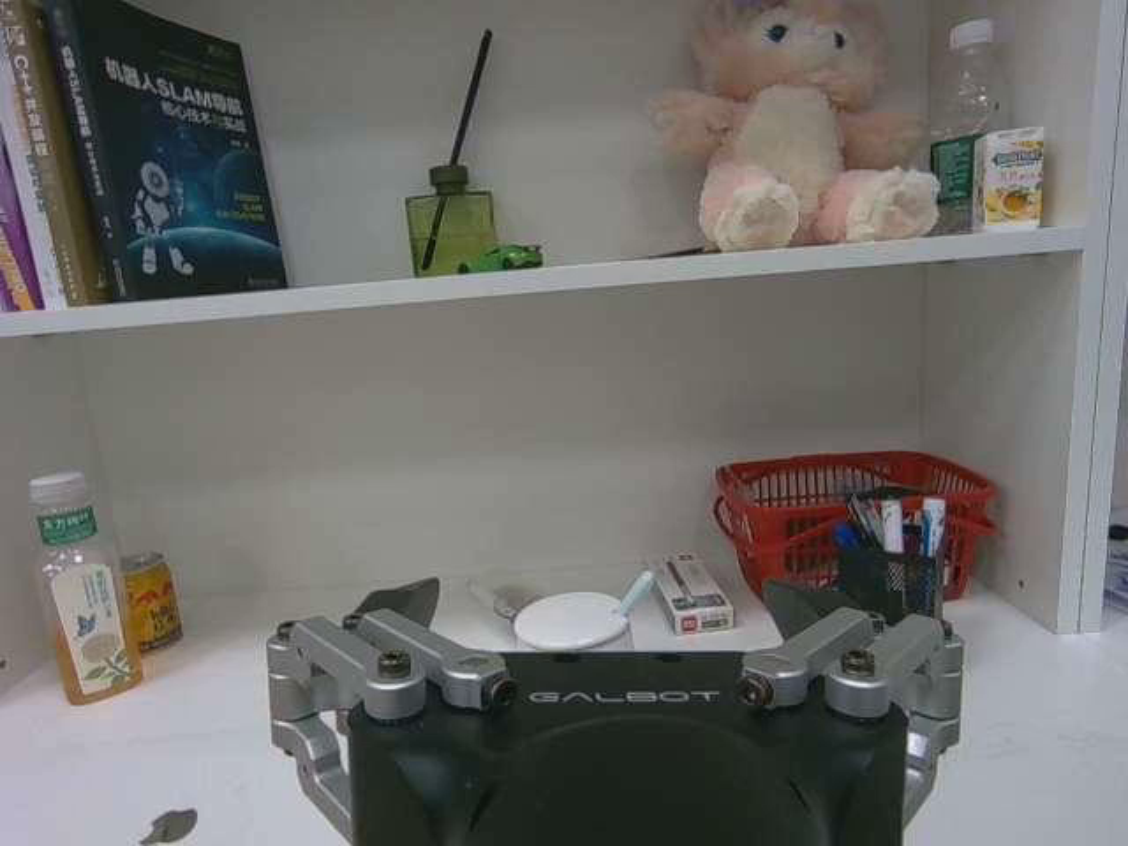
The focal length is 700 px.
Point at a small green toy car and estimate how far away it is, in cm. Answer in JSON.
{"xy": [503, 254], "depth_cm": 57.7}
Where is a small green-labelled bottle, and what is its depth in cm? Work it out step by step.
Pixel: (467, 237)
Endpoints: (407, 224), (492, 215)
Size in pixels = sqrt((492 - 407)**2 + (224 - 215)**2) = 85 px
True size ~ 8.8 cm
Distance from the camera = focal length * true size / size in pixels = 700 * 8.8 / 85 = 72.5 cm
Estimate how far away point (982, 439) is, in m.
0.687
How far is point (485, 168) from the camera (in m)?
0.747
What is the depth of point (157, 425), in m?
0.798
